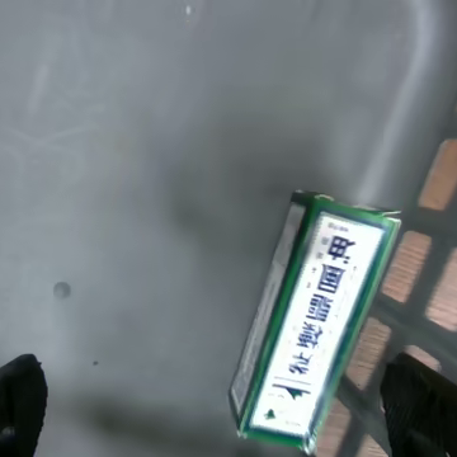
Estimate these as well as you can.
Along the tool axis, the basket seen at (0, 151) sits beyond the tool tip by 7.2 centimeters.
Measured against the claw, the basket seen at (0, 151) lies left.
